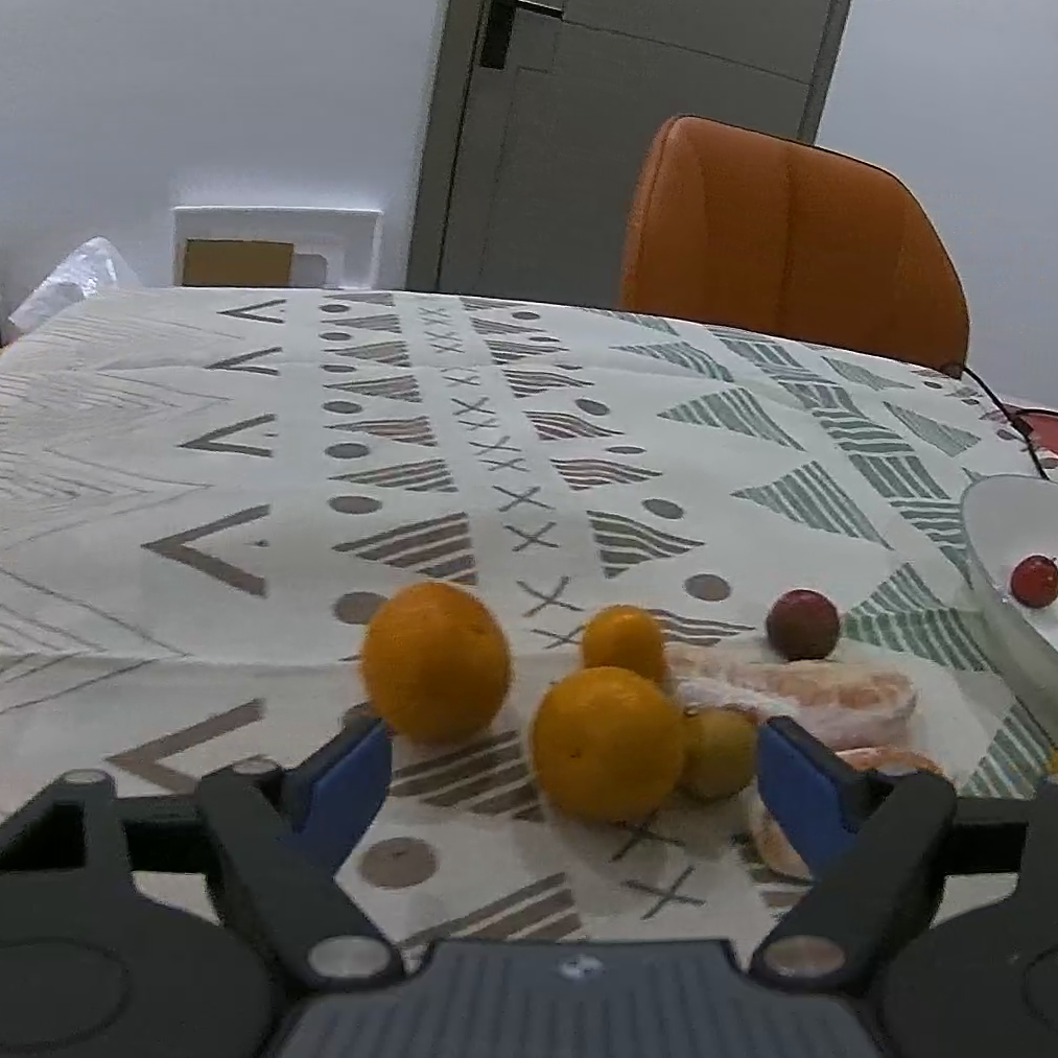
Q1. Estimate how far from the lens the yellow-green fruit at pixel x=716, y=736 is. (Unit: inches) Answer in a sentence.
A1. It's 7.7 inches away.

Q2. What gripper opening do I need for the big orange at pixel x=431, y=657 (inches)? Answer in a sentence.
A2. I'd estimate 1.5 inches.

